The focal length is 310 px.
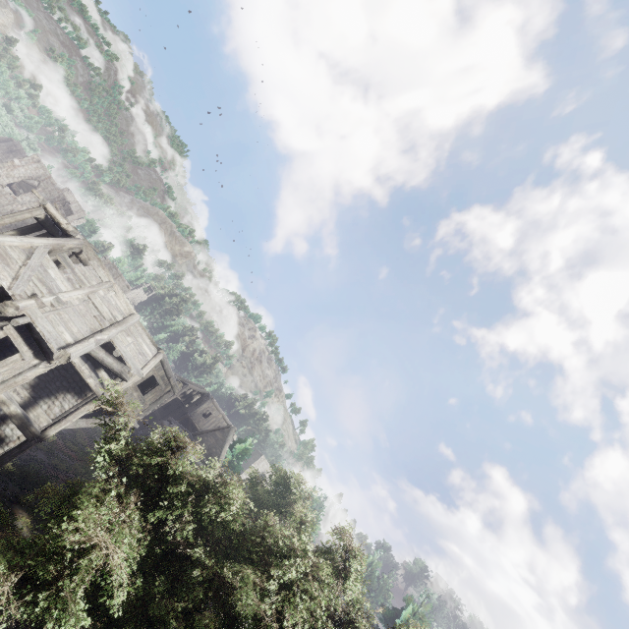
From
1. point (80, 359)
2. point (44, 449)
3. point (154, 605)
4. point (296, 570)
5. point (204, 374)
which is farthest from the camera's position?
point (204, 374)

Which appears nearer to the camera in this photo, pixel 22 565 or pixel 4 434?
pixel 22 565

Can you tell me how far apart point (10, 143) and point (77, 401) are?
279 ft

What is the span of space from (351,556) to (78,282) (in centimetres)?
1559

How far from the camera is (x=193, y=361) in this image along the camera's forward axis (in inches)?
2985

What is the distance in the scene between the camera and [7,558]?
570cm

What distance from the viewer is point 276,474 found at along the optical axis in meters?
17.2

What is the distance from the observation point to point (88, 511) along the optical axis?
5.99 meters

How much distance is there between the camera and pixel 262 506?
16.7 meters

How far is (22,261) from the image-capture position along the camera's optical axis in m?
11.9

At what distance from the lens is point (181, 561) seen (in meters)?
8.49

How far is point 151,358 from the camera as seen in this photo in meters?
16.9

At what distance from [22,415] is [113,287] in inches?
269

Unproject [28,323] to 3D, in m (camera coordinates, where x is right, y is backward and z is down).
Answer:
(-10.40, -11.41, 0.34)

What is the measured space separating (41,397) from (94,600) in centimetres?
1176

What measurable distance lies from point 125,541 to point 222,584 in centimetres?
245

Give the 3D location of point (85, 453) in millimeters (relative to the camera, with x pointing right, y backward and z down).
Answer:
(-16703, -22891, 10122)

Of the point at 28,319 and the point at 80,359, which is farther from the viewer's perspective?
the point at 80,359

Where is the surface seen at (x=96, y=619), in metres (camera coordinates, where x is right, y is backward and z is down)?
(-4.87, -7.04, 6.83)

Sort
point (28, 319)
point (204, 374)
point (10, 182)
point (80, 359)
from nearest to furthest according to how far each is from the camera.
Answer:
point (28, 319)
point (80, 359)
point (10, 182)
point (204, 374)

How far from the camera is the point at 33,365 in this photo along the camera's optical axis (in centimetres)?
1152

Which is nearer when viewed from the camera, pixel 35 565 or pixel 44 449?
pixel 35 565

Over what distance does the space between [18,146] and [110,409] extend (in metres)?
93.3
